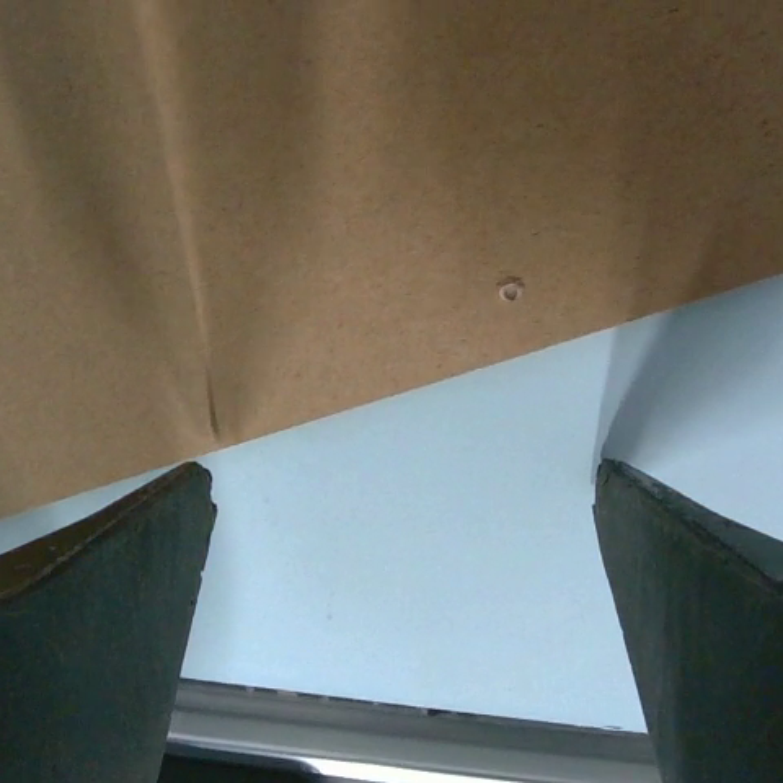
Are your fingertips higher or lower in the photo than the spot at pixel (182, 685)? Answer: higher
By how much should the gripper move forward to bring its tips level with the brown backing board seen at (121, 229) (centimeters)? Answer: 2.8
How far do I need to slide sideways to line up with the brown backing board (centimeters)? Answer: left: 5.4
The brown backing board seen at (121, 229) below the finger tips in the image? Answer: no
